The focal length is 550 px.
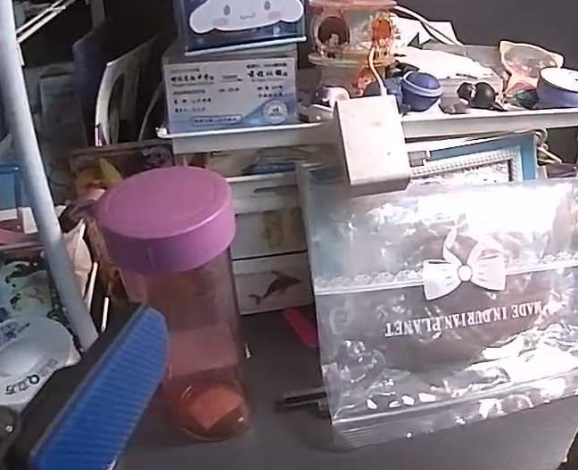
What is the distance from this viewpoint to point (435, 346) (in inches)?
14.02

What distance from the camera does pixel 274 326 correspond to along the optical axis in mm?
436

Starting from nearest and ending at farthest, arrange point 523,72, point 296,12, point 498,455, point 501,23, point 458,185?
point 498,455 → point 296,12 → point 458,185 → point 523,72 → point 501,23

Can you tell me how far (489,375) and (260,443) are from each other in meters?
0.161

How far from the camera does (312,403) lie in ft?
1.204

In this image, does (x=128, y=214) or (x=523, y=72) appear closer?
(x=128, y=214)

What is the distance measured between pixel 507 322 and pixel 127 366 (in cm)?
32.4

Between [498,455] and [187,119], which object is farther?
[187,119]

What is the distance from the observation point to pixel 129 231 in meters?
0.253

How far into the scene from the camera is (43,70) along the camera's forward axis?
0.470m

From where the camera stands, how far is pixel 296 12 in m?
0.344

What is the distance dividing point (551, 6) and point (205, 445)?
1.764 ft

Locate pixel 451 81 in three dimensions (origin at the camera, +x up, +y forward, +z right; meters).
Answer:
(0.119, 0.399, 0.126)

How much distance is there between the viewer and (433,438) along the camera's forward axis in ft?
1.086

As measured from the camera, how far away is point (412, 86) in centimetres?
37.2

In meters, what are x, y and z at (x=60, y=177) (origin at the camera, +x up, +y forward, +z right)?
(0.035, 0.363, -0.164)

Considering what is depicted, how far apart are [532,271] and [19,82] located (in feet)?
1.159

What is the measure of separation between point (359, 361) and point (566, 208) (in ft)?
0.652

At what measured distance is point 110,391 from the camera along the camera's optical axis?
0.098 meters

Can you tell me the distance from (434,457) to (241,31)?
30.5 cm

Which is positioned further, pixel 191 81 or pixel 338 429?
pixel 191 81

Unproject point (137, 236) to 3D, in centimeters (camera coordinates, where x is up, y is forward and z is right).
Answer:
(-0.2, 25.0, -7.1)

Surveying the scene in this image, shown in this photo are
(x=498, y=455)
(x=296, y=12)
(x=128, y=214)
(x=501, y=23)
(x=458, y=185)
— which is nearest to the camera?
(x=128, y=214)
